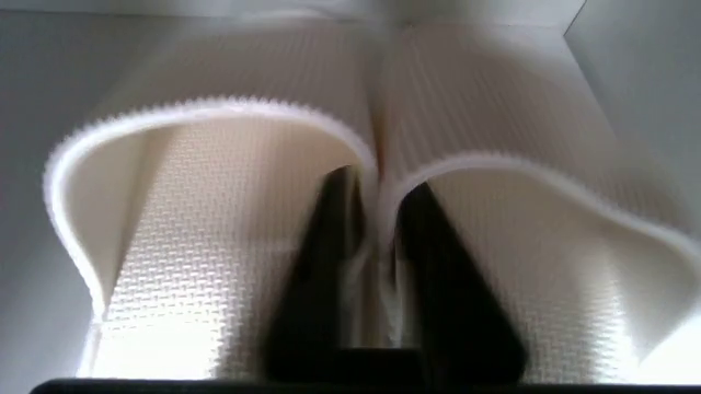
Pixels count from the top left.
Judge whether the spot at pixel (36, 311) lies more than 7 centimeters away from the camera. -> Yes.
